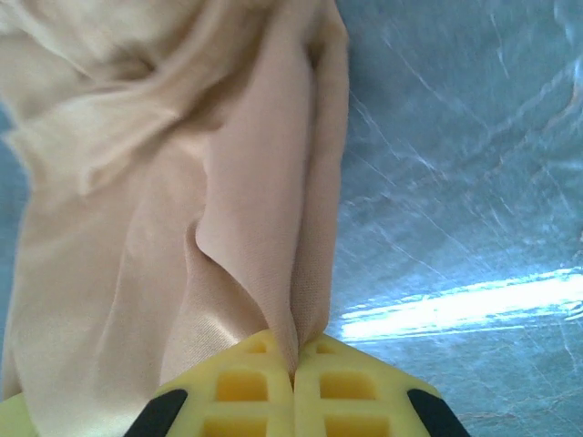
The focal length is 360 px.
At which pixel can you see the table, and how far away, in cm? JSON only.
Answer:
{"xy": [437, 310], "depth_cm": 16.4}

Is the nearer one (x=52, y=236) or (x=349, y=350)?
(x=349, y=350)

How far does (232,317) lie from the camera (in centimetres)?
12.9

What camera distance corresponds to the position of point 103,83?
187 millimetres

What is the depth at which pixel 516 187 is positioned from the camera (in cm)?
13.2

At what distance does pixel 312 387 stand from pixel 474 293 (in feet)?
0.383

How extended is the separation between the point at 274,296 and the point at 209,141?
0.315 ft

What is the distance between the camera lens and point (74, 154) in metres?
0.218

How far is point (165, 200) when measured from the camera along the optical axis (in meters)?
0.191

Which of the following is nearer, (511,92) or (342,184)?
(511,92)

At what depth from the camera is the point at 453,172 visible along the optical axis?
139mm

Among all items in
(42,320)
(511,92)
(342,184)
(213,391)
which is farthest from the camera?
(42,320)

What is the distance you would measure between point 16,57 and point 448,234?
0.840 ft

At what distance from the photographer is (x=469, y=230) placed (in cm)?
14.5

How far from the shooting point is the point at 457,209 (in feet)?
0.471

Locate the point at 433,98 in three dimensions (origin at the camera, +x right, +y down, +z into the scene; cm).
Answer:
(5.2, -4.4, 13.2)

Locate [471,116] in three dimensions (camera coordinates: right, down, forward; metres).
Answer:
(0.065, -0.036, 0.130)
